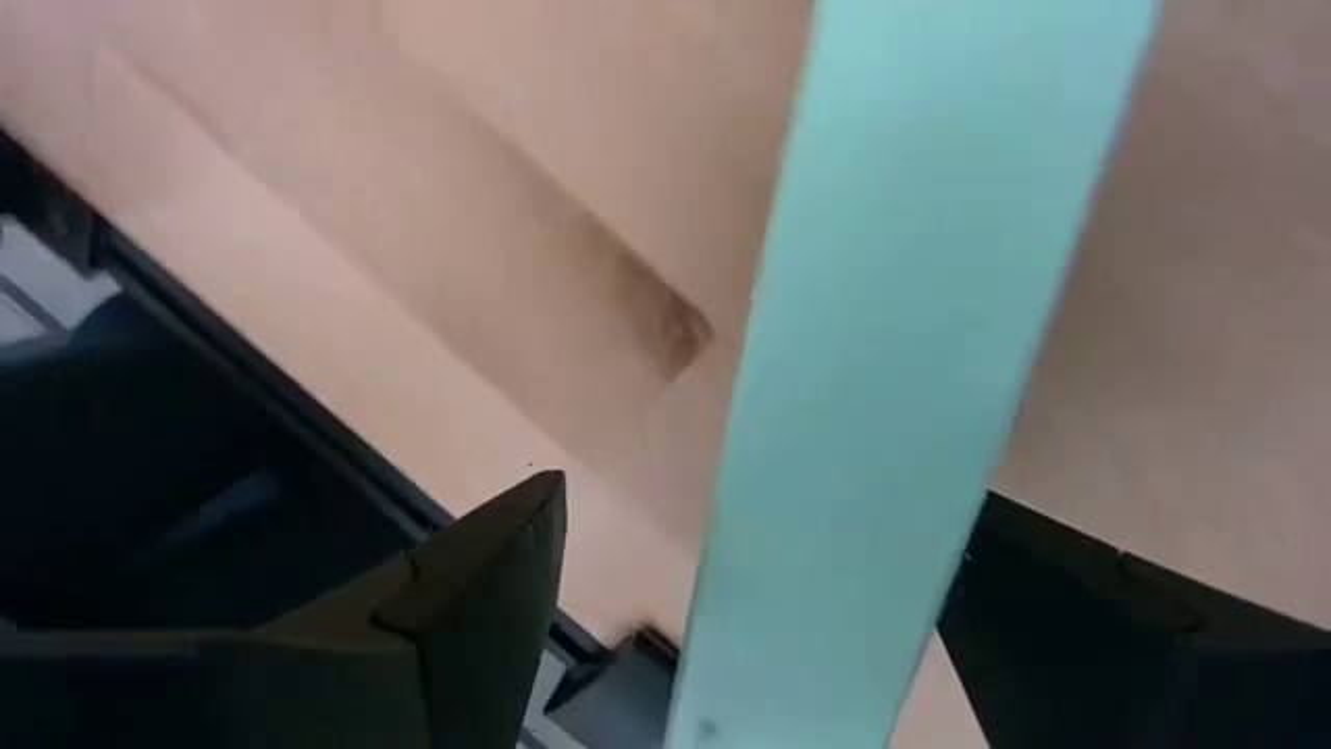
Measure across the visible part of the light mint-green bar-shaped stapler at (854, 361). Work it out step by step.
Real span ~ 2.4 cm
Endpoints: (744, 337), (1019, 398)
Apparent span = sqrt((1019 - 744)**2 + (398 - 337)**2) = 282 px
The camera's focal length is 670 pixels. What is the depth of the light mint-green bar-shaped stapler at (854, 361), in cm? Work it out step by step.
Depth = focal length * real span / apparent span = 670 * 2.4 / 282 = 5.7 cm
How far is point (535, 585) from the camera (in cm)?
8.8
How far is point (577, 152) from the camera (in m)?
0.11
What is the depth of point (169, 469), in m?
0.18
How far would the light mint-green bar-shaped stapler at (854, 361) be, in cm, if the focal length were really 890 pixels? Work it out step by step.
Depth = focal length * real span / apparent span = 890 * 2.4 / 282 = 7.6 cm
